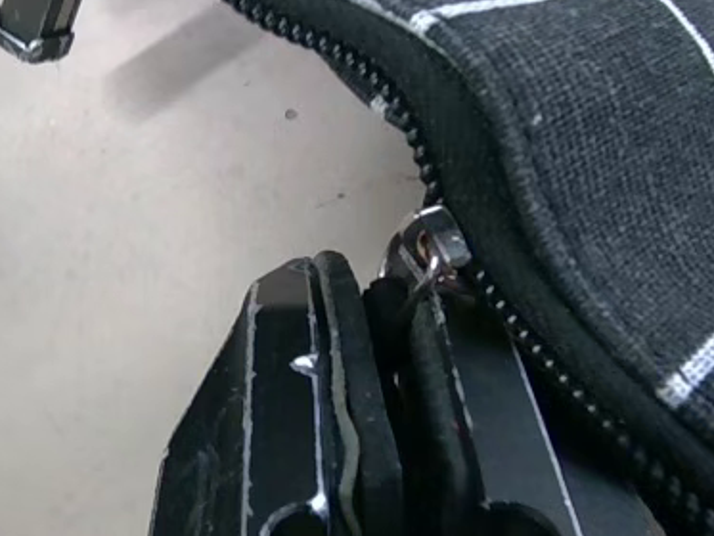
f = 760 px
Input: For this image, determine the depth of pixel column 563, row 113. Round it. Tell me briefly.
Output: In camera coordinates, pixel column 563, row 113 has a depth of 3in.
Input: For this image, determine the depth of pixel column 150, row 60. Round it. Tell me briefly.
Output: In camera coordinates, pixel column 150, row 60 has a depth of 6in.
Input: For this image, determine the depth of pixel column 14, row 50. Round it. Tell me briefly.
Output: In camera coordinates, pixel column 14, row 50 has a depth of 5in.
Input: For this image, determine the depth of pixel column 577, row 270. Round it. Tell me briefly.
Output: In camera coordinates, pixel column 577, row 270 has a depth of 3in.
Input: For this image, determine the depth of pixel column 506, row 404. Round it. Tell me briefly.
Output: In camera coordinates, pixel column 506, row 404 has a depth of 3in.
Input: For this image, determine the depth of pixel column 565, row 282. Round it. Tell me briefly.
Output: In camera coordinates, pixel column 565, row 282 has a depth of 3in.
